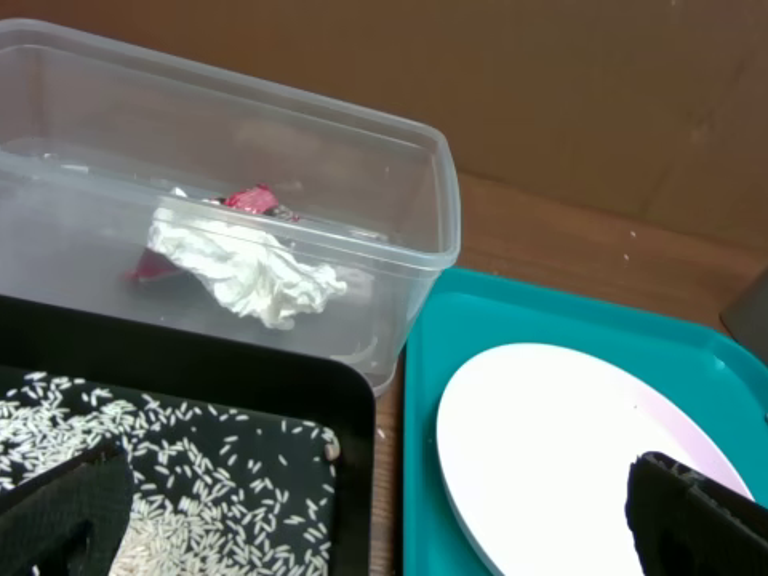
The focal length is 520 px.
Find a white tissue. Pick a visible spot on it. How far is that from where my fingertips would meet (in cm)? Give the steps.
Where the fingertips would meet: pixel (377, 472), depth: about 9.5 cm
White tissue: pixel (269, 287), depth: about 27.2 cm
Ahead = object depth - fingertip depth = 27.2 - 9.5 = 17.7 cm
Right of the fingertips: about -5.8 cm
Down from the fingertips: about -3.5 cm
Straight-line distance = sqrt(ahead^2 + right^2 + down^2) = sqrt(17.7^2 + (-5.8)^2 + (-3.5)^2) = 19.0 cm
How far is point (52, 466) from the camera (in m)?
0.229
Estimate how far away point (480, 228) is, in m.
0.514
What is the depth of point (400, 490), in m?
0.268
